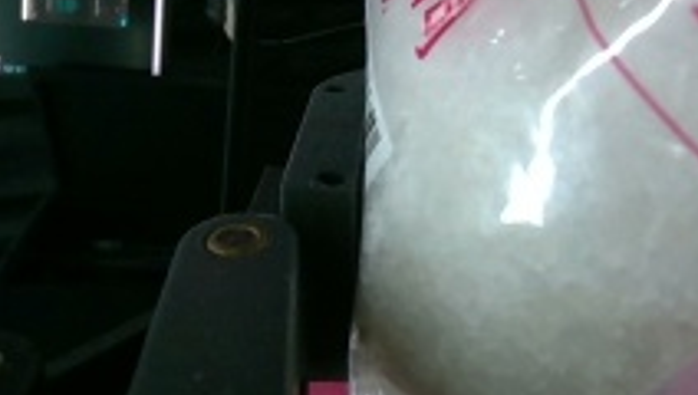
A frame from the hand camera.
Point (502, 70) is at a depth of 7 cm.
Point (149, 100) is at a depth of 171 cm.
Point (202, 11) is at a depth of 169 cm.
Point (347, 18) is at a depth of 173 cm.
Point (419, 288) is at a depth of 8 cm.
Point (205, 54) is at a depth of 172 cm.
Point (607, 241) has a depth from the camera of 6 cm.
